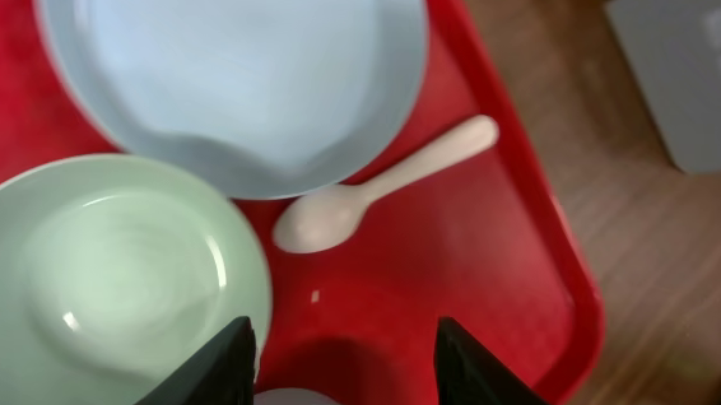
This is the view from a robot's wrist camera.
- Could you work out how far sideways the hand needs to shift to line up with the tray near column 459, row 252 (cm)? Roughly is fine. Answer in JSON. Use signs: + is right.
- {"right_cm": 7}
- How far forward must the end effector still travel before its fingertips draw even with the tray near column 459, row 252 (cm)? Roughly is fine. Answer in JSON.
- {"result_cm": 15}
